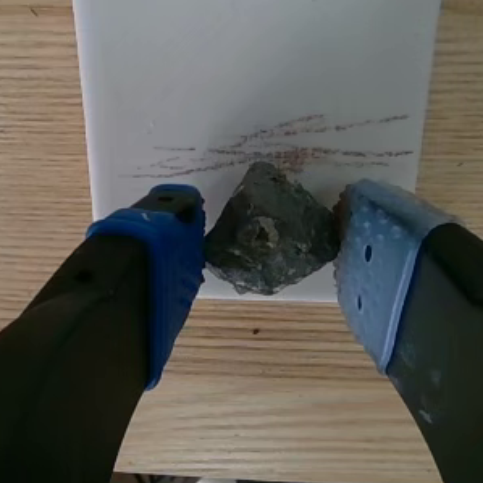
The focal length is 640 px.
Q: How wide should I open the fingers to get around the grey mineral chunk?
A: 0.9in.
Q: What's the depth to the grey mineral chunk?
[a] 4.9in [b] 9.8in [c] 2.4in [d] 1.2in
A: a
